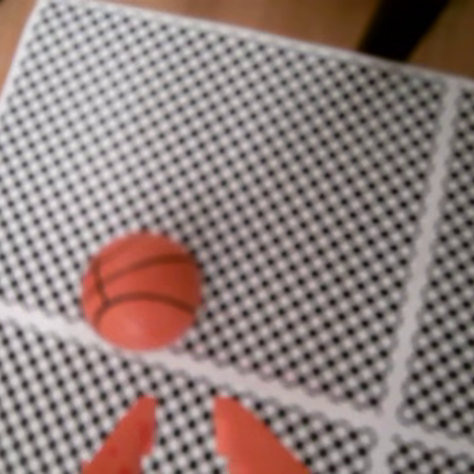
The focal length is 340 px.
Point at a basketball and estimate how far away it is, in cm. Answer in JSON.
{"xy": [140, 298], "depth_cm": 14.2}
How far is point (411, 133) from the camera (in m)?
0.21
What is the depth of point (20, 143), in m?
0.21
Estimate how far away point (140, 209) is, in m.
0.20
